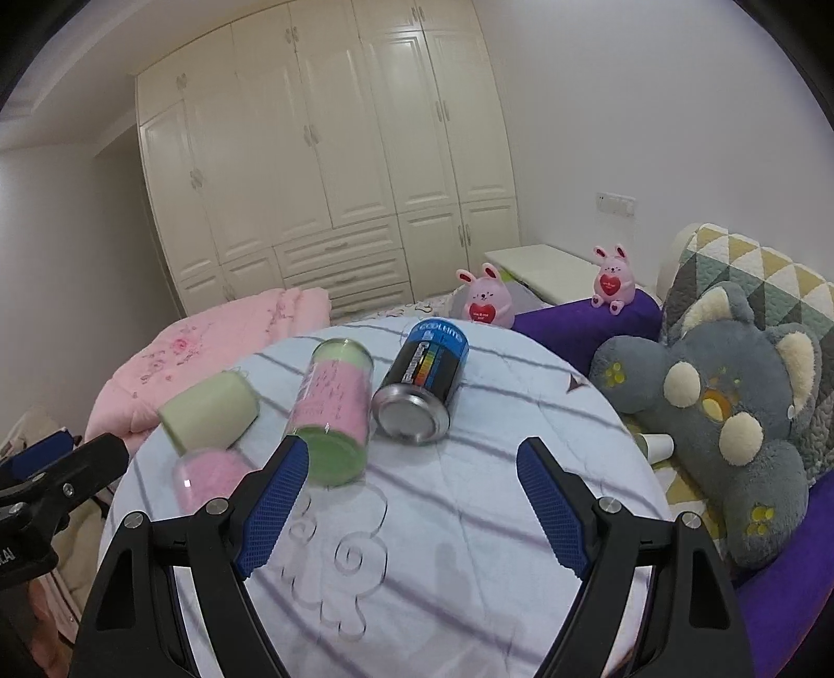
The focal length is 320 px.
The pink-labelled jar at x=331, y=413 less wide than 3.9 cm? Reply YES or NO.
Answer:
NO
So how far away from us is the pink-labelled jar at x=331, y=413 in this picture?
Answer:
22.3 cm
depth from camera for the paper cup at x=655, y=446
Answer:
46.8 cm
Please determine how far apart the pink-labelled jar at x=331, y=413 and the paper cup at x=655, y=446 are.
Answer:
59.2 cm
